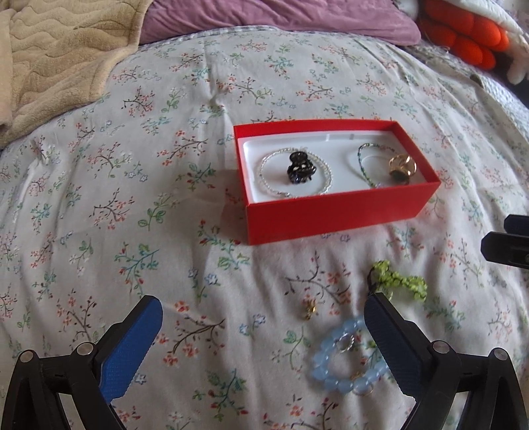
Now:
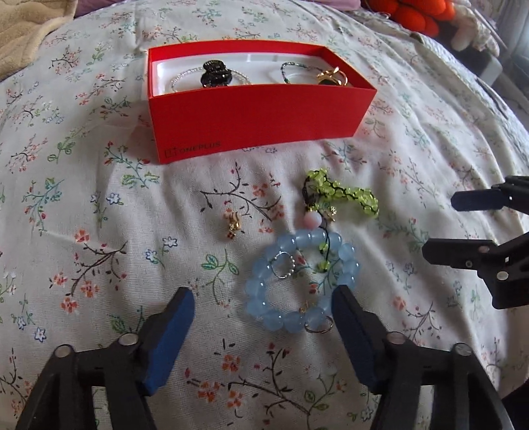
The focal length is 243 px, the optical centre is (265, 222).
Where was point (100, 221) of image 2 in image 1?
[199, 297]
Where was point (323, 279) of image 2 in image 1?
[372, 353]
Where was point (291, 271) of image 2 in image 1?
[349, 346]
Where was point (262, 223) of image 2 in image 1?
[332, 306]
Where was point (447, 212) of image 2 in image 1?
[485, 291]
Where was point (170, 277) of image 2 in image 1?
[258, 347]
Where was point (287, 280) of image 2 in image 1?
[345, 353]
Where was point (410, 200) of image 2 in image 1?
[455, 283]
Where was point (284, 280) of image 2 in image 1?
[343, 353]
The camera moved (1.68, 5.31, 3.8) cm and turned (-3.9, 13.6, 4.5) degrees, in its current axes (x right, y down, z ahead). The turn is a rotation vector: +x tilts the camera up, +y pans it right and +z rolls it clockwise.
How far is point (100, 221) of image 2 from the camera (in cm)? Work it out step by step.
Match in image 1: (199, 297)
Lens distortion: too large to triangulate
Depth by eye: about 13.0 cm
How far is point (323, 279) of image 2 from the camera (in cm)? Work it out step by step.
Match in image 1: (372, 353)
Lens distortion: too large to triangulate
Depth by eye: about 14.6 cm
